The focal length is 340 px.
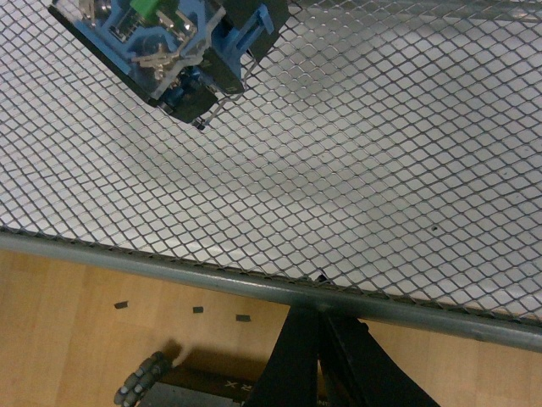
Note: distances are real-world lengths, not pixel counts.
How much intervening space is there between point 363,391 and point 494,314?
4.7 centimetres

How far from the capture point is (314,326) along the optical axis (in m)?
0.078

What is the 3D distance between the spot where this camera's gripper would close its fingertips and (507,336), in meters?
0.053

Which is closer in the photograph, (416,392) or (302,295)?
(416,392)

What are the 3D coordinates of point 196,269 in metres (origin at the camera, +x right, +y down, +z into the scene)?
(-0.020, 0.017, 0.092)

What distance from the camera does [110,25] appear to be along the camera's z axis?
0.074 meters

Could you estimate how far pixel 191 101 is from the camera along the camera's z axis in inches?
3.39

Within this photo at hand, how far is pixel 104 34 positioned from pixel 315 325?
0.268 feet

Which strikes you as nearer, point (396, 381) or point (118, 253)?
point (396, 381)

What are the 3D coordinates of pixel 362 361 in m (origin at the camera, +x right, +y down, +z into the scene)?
(0.018, 0.031, 0.067)

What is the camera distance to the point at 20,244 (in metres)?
0.100

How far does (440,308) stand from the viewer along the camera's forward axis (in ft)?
0.276

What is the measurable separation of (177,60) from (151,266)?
53mm

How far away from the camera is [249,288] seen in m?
0.089

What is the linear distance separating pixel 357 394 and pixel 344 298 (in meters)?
0.026

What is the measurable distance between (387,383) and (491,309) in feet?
0.168

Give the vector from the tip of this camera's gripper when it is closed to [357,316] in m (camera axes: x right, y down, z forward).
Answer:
(0.014, 0.005, -0.014)

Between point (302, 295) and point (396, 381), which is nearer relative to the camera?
point (396, 381)

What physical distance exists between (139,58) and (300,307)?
0.070 metres

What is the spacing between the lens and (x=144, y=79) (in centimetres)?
7.6

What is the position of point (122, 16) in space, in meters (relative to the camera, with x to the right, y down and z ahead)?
(-0.033, -0.042, 0.073)

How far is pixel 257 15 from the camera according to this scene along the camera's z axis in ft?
0.262

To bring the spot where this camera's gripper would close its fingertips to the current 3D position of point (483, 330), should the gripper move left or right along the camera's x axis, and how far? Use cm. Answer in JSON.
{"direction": "right", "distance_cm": 4.2}

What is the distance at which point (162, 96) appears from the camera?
80 millimetres
